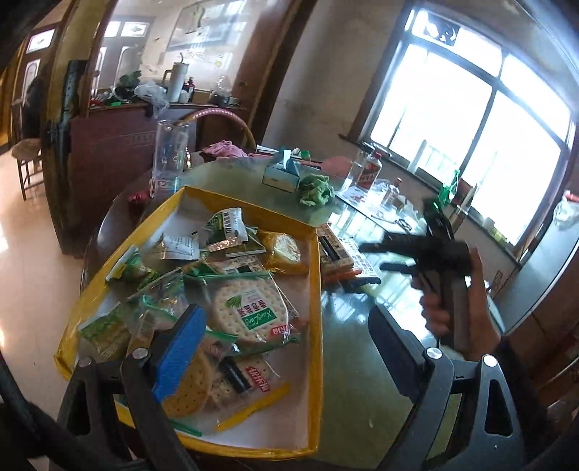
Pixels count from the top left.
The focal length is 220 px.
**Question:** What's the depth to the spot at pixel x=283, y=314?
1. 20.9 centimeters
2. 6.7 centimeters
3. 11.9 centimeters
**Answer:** 1

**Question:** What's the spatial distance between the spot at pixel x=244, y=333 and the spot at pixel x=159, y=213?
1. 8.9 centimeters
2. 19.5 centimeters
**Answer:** 2

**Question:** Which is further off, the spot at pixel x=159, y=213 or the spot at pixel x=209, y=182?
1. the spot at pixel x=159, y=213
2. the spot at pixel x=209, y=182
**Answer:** 2

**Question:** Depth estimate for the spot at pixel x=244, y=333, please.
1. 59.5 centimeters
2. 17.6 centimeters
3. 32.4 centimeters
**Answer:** 2

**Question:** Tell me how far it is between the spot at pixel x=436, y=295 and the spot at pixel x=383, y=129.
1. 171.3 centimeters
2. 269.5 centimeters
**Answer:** 1

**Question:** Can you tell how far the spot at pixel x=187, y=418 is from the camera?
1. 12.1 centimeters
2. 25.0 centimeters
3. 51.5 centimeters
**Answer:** 1

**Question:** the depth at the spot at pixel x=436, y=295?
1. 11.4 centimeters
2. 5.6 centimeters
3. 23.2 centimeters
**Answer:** 3

